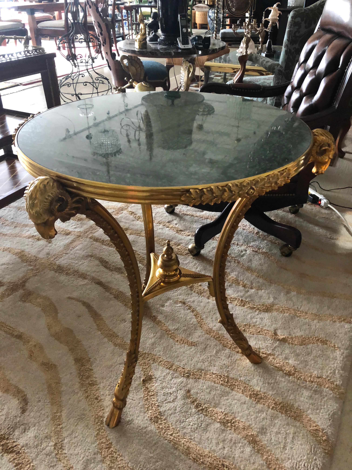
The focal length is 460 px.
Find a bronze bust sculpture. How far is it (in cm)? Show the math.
Location: (154, 27)
Endpoints: (152, 42), (155, 11)
Size in pixels = √((155 − 152)² + (42 − 11)²) = 31 px
True size ≈ 18.8 cm
Distance from the camera = focal length × true size ÷ size in pixels = 460 × 18.8 ÷ 31 = 279.0 cm
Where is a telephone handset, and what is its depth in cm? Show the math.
Location: (183, 32)
Endpoints: (182, 13), (185, 48)
Size in pixels = √((185 − 182)² + (48 − 13)²) = 35 px
True size ≈ 18.1 cm
Distance from the camera = focal length × true size ÷ size in pixels = 460 × 18.1 ÷ 35 = 237.9 cm
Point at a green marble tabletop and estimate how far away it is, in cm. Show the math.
Location: (165, 138)
Endpoints: (17, 141), (310, 138)
Size in pixels = √((310 − 17)² + (141 − 138)²) = 293 px
True size ≈ 68.0 cm
Distance from the camera = focal length × true size ÷ size in pixels = 460 × 68.0 ÷ 293 = 106.8 cm
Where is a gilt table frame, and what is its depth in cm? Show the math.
Location: (84, 196)
Endpoints: (42, 236), (324, 170)
Size in pixels = √((324 − 42)² + (236 − 170)²) = 290 px
True size ≈ 61.4 cm
Distance from the camera = focal length × true size ÷ size in pixels = 460 × 61.4 ÷ 290 = 97.4 cm
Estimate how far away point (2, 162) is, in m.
2.18
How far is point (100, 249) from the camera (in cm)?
170.6
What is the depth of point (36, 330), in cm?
135.7
